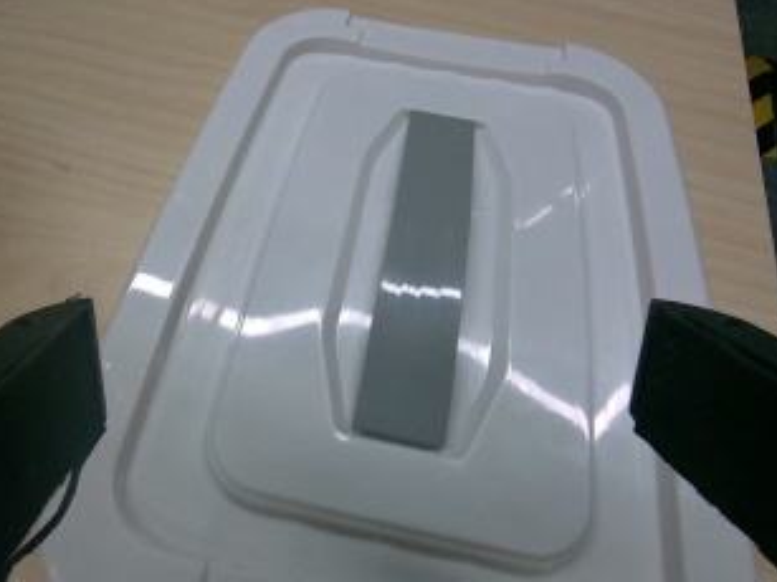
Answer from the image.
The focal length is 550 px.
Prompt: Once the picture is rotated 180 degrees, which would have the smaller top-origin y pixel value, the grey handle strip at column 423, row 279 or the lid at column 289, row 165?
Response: the grey handle strip

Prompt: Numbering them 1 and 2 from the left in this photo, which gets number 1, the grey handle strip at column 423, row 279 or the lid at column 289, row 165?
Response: the lid

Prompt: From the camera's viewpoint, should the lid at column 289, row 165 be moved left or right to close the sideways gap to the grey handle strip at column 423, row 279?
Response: right

